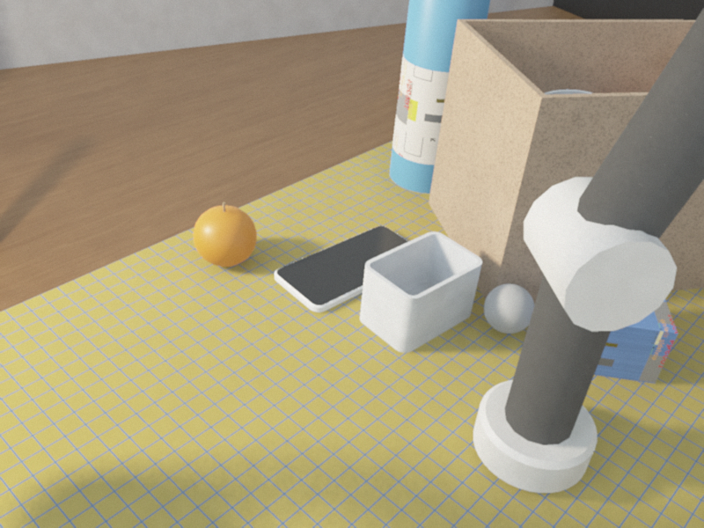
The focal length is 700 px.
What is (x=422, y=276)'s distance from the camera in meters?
0.704

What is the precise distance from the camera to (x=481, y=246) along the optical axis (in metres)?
0.701

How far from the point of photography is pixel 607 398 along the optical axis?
1.976ft

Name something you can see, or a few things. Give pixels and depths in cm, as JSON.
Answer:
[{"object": "bin", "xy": [414, 277], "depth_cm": 69.3}, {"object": "phone", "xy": [336, 268], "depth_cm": 71.1}, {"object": "ball", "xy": [509, 308], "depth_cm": 63.2}]

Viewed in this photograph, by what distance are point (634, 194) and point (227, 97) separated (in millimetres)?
2608

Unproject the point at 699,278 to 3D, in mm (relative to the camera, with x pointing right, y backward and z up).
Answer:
(365, -734, -15)

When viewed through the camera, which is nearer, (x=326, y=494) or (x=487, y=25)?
(x=326, y=494)

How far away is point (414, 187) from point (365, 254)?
166 millimetres

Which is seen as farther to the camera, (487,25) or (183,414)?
(487,25)

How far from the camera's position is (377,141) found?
2.606m

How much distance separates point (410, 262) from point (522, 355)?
202mm

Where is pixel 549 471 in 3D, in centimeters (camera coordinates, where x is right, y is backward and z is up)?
(14.1, -49.9, -14.8)

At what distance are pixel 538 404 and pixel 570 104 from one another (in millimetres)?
248

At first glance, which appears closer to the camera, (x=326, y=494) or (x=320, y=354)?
(x=326, y=494)

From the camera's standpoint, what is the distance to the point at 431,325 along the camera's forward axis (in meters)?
0.634

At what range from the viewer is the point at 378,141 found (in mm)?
2607

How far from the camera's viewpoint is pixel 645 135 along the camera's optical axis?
38.4 centimetres

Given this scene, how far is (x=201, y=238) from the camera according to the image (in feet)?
2.239
